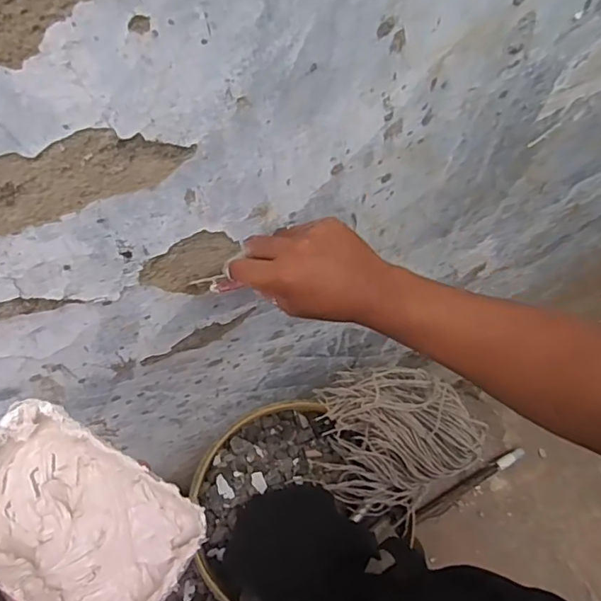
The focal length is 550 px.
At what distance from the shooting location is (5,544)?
1.209 ft

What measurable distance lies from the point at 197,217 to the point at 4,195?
156 millimetres

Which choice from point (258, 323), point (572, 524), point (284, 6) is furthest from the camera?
point (572, 524)

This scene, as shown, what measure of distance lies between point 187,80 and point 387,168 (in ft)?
0.808

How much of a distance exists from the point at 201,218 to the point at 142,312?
0.137 metres

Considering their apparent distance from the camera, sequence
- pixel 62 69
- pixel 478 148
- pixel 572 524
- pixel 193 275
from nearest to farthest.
pixel 62 69, pixel 193 275, pixel 478 148, pixel 572 524

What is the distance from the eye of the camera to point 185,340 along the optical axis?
64.8cm

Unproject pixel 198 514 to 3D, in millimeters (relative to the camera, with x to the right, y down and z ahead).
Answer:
(-71, 148, 361)

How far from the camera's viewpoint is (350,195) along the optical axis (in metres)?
0.560

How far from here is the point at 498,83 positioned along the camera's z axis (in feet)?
1.749

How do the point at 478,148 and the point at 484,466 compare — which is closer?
the point at 478,148

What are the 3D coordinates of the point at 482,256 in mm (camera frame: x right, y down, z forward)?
(278, -63, 876)

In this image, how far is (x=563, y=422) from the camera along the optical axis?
15.78 inches

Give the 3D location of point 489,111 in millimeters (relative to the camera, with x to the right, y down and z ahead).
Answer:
(180, -178, 562)

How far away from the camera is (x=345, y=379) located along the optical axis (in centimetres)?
81.3

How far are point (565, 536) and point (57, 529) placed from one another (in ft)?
4.712

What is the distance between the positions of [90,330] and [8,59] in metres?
0.291

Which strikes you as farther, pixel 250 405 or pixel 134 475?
pixel 250 405

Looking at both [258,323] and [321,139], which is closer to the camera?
[321,139]

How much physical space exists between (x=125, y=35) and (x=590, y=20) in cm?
41.8

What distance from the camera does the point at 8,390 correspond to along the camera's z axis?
1.807 ft

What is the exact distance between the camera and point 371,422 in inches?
28.52

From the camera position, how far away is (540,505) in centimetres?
145.3
